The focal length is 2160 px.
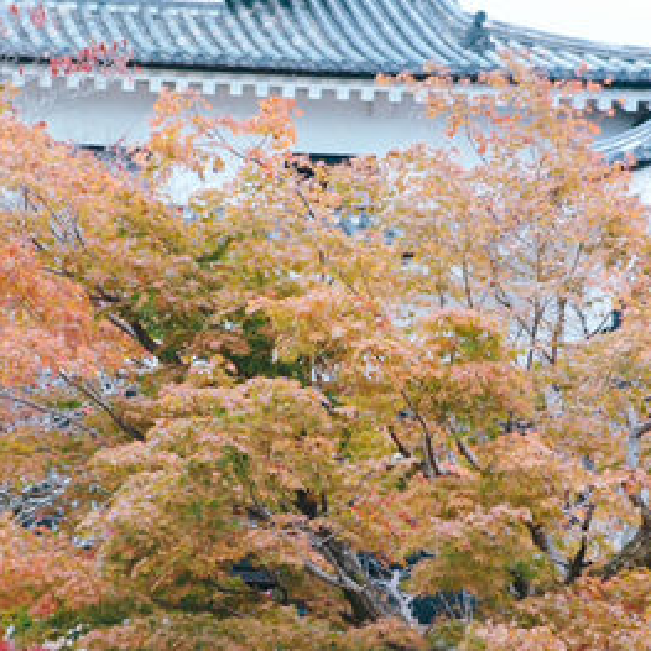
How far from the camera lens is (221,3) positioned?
30.6 metres

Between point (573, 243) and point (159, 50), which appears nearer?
point (573, 243)

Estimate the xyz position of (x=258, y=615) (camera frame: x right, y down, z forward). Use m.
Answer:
(-0.46, 1.98, 14.87)

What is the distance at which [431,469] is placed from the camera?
48.4 feet

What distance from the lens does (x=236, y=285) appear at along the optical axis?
15.0 metres

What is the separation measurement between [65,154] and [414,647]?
431cm

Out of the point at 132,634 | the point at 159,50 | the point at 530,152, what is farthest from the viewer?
the point at 159,50

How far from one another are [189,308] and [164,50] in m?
13.1

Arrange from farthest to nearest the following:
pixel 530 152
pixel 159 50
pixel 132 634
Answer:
pixel 159 50 → pixel 530 152 → pixel 132 634

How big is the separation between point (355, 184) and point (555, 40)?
15992 mm

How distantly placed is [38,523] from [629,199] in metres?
7.64

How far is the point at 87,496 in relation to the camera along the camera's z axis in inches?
622

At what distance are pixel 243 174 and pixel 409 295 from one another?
1.50 metres

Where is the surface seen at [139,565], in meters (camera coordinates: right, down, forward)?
(-1.17, 1.52, 13.72)

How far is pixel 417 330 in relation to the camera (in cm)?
1482

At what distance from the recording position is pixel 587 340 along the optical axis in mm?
15606

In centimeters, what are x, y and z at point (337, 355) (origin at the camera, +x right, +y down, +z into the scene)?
(8, 20, 1461)

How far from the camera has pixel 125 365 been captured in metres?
15.4

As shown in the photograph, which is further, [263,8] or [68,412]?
[263,8]

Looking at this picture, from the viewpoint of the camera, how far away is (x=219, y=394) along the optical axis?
13.6 m

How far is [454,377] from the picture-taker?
14.0m

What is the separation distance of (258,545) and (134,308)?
2.11m

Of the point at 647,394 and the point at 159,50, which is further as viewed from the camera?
the point at 159,50
